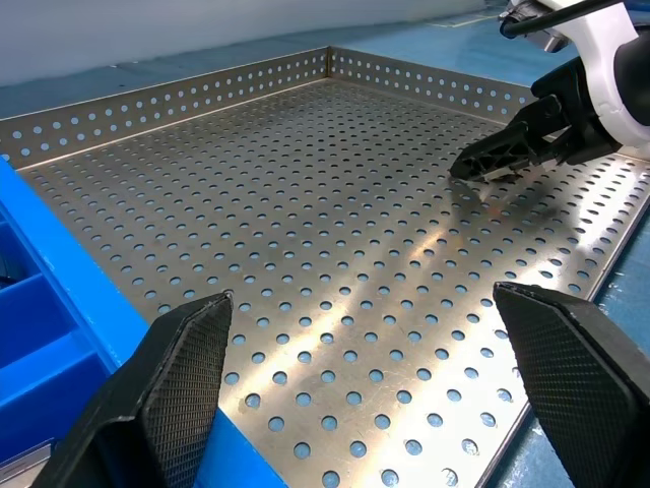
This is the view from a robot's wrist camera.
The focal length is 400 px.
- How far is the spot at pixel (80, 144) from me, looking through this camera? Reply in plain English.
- Measured from the camera, the spot at pixel (80, 144) is 33.7cm away.
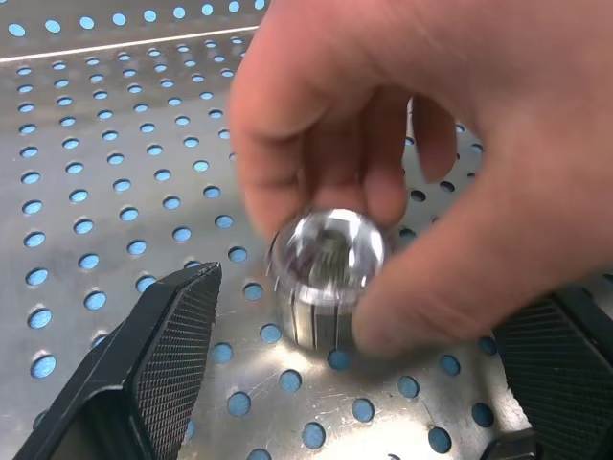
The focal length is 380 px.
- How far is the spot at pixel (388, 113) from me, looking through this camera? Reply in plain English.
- Measured from the camera, the spot at pixel (388, 113) is 11.4cm away.
